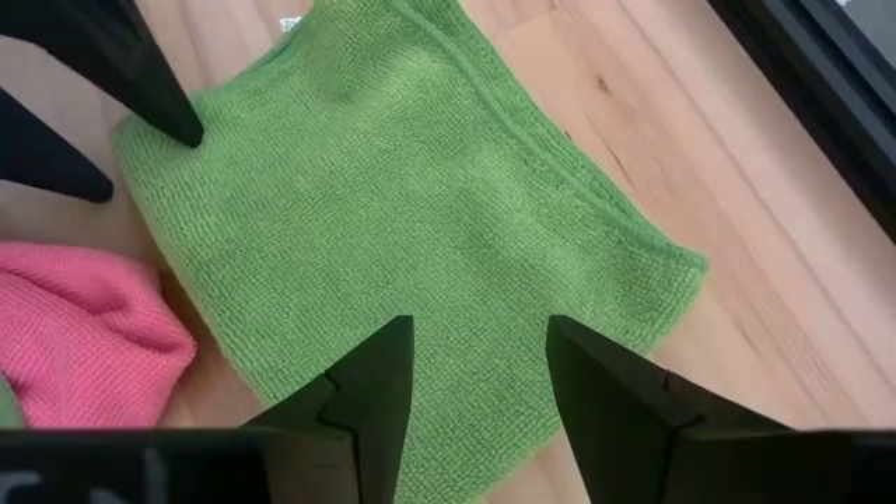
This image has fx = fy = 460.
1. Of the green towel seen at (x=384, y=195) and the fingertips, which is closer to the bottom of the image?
The fingertips
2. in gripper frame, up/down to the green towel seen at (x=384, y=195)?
Up: 1.2 cm
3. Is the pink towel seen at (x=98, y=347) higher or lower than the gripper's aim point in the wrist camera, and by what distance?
Down: 2.8 cm
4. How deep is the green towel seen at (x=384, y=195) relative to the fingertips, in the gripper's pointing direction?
9.4 cm
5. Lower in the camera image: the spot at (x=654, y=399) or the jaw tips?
The spot at (x=654, y=399)
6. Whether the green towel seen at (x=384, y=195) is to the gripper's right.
No
